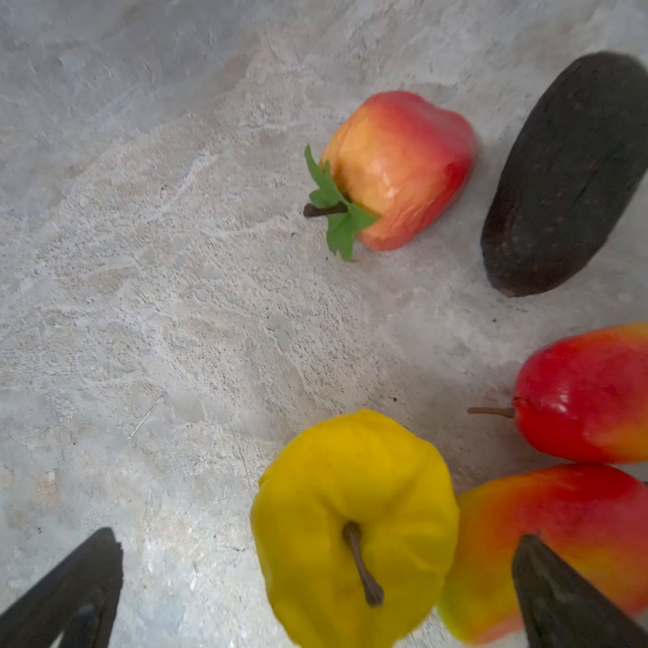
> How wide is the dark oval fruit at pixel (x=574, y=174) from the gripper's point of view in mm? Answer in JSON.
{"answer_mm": 48}
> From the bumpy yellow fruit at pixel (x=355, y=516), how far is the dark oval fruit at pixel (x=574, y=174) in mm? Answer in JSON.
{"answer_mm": 138}
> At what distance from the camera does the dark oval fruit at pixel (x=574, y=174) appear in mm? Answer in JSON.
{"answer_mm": 136}
